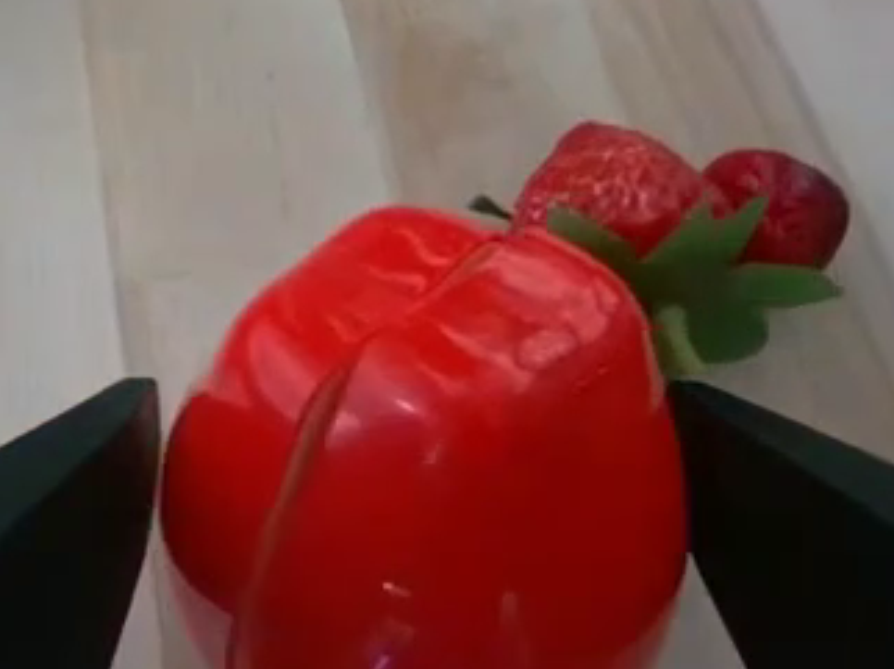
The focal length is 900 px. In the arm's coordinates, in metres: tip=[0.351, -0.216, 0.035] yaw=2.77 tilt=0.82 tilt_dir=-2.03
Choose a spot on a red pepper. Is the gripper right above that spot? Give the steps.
Red pepper: at (426, 481)
Where the gripper would land: (415, 417)
Offset right in the picture: about -0.004 m
Offset up in the picture: about -0.014 m
Picture right, in the arm's axes = (cos(yaw), sin(yaw)) = (cos(2.77), sin(2.77)) = (-0.932, 0.363)
Picture up, in the arm's axes = (-sin(yaw), cos(yaw)) = (-0.363, -0.932)
Move = offset right * picture right + offset up * picture up = -0.004 * (-0.932, 0.363) + (-0.014) * (-0.363, -0.932) = (0.009, 0.012) m
Goal = tip + move = (0.351, -0.216) + (0.009, 0.012) = (0.360, -0.204) m
Distance to move = sqrt(0.009^2 + 0.012^2) = 0.015 m
Lined up (within 0.02 m)? 0.015 < 0.02, so yes
